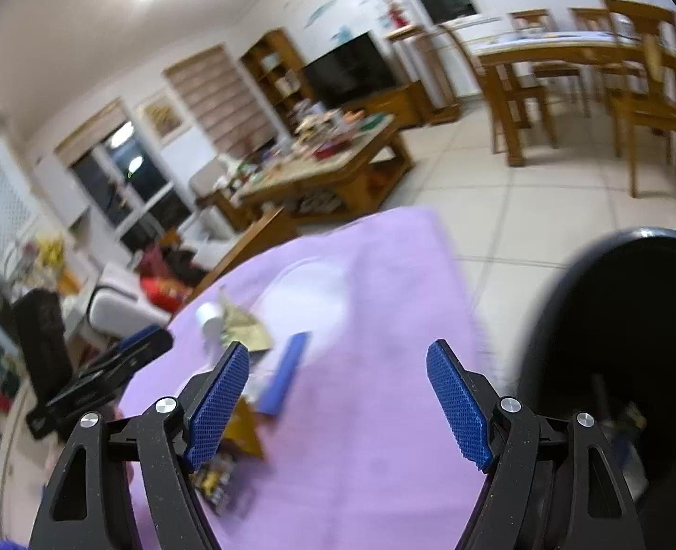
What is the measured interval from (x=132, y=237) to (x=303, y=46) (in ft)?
11.257

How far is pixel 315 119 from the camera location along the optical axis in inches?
85.68

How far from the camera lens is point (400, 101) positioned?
272.7cm

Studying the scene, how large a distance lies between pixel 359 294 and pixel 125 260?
3585 millimetres

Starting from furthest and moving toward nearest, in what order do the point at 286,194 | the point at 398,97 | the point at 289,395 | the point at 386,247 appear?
the point at 398,97 → the point at 286,194 → the point at 386,247 → the point at 289,395

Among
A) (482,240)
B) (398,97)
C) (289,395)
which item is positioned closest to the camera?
(289,395)

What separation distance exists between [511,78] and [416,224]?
7.464 feet

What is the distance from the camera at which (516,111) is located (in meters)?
1.827

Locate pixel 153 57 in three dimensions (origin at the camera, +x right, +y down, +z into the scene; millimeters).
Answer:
(-2524, -2992, 2536)

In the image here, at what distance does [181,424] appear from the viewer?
0.068 meters

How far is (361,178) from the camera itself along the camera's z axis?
5.809 feet

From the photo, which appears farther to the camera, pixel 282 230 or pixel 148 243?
pixel 148 243

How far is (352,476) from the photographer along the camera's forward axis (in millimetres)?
179

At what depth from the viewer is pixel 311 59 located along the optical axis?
3283 millimetres

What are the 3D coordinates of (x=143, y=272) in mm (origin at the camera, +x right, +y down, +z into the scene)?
(-1158, -16, 1462)

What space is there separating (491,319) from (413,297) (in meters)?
0.899

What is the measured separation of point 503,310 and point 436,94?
2.751 meters

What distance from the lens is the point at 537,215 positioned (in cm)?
120.8

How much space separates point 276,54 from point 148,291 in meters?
3.812

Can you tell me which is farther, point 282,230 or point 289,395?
point 282,230

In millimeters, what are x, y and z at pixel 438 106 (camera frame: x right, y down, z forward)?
(1139, -1894, 2759)

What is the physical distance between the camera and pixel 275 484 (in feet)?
0.650

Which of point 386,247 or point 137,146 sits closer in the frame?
point 386,247
